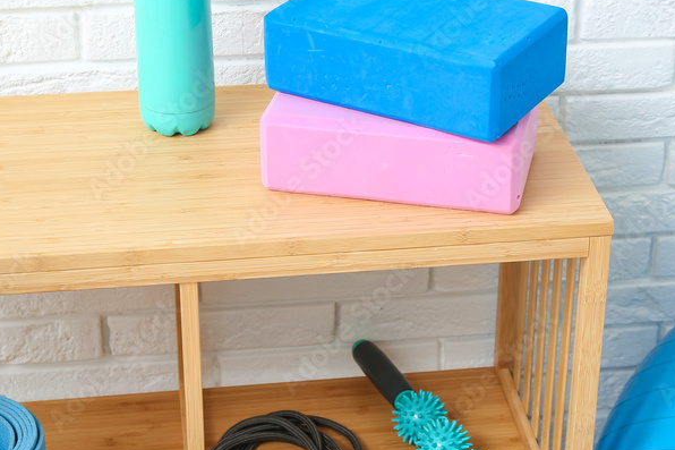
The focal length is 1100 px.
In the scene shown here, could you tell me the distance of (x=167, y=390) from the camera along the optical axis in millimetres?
1575

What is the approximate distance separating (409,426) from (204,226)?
19.3 inches

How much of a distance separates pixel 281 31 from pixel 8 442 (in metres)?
0.49

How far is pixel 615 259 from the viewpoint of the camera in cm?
159

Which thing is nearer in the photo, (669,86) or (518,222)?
(518,222)

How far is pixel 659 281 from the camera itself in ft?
5.26

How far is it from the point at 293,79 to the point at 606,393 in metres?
0.86

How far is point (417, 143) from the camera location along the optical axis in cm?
106

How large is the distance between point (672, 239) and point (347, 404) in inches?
20.7

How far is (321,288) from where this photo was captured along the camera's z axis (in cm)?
153

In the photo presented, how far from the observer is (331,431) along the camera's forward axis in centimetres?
147

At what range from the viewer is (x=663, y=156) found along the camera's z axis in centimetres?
152

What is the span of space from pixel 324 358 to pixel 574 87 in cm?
52

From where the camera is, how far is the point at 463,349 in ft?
5.29

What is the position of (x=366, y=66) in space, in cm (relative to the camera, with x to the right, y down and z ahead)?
(3, -15, 106)

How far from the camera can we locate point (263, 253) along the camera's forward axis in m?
1.04

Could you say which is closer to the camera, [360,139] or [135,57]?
[360,139]

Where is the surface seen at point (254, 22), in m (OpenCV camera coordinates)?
(-0.10, -0.25, 1.38)

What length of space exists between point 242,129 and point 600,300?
1.44 ft

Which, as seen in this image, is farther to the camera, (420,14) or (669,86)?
(669,86)

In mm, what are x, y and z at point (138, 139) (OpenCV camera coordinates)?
(-219, -94, 1222)

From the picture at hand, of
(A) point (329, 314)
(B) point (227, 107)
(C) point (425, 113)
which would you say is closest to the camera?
(C) point (425, 113)

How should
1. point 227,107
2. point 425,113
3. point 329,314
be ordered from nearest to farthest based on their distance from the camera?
point 425,113
point 227,107
point 329,314
